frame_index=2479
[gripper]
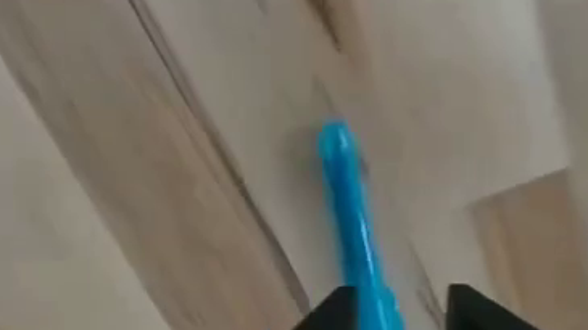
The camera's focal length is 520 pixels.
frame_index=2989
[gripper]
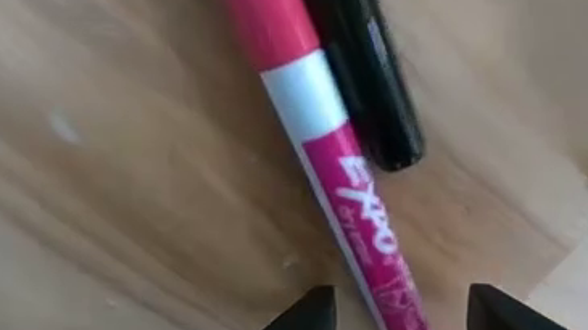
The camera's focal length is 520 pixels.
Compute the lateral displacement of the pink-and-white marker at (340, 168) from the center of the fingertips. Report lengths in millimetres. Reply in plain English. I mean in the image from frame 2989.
13 millimetres to the left.
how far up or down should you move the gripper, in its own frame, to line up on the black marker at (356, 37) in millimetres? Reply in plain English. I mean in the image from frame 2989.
Nudge it 53 millimetres up.
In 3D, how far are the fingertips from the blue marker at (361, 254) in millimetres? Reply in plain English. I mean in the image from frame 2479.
Approximately 48 millimetres.
